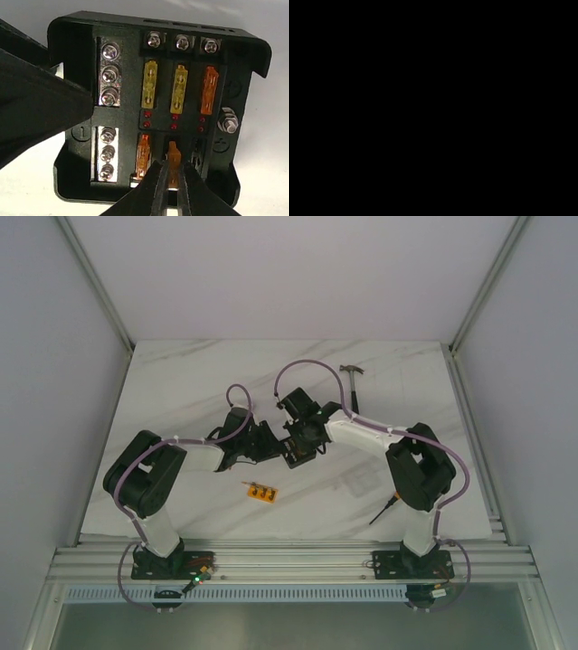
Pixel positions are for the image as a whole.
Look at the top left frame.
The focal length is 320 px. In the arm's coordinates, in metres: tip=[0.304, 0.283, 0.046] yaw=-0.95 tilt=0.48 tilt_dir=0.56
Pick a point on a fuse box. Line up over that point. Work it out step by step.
Fuse box: pixel (160, 106)
Going straight down, the gripper lands at: (166, 168)
Gap right in the image ≈ -0.002 m
Gap up in the image ≈ 0.030 m
Image right, in the arm's axes = (cos(yaw), sin(yaw)) = (cos(-0.95), sin(-0.95)) = (0.582, -0.813)
Image up, in the arm's axes = (-sin(yaw), cos(yaw)) = (0.813, 0.582)
Move = gap right × image right + gap up × image up = -0.002 × (0.582, -0.813) + 0.030 × (0.813, 0.582) = (0.023, 0.019) m
Target = tip + move = (0.304, 0.283) + (0.023, 0.019) = (0.327, 0.302) m
Distance to move = √(0.023² + 0.019²) = 0.030 m
Lined up to begin with (within 0.02 m)? 0.030 ≥ 0.02, so no
